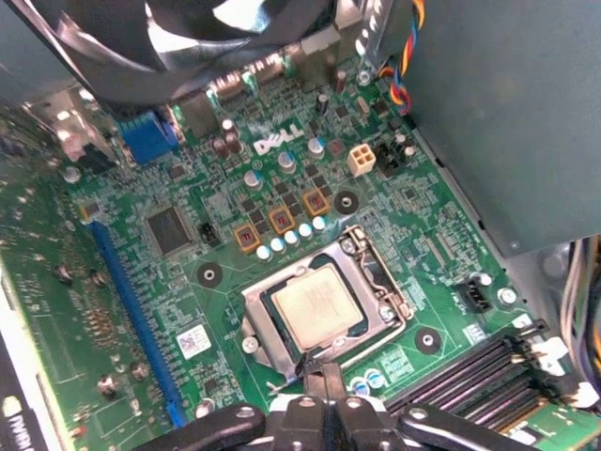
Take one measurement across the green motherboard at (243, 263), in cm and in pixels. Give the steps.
Real size ≈ 18.4 cm
Endpoints: (28, 325), (458, 203)
Size in pixels = √((458 - 28)² + (325 - 203)²) = 447 px
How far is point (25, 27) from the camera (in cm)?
12.7
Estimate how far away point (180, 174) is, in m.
0.190
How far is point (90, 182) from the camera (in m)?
0.189
